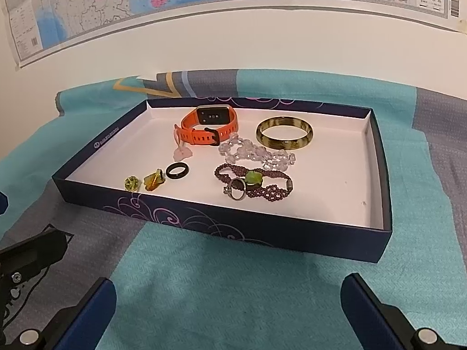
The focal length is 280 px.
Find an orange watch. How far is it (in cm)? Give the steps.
Position in the image: (221, 116)
Endpoints: (174, 128), (237, 124)
Size in pixels = sqrt((237 - 174)^2 + (128 - 124)^2) = 63 px
Actual size ≈ 7.1 cm
Depth = focal length * actual size / size in pixels = 280 * 7.1 / 63 = 31.6 cm
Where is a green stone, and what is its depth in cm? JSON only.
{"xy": [254, 177], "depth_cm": 23.0}
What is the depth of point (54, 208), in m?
0.254
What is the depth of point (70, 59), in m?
0.471
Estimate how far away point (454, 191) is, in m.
0.194
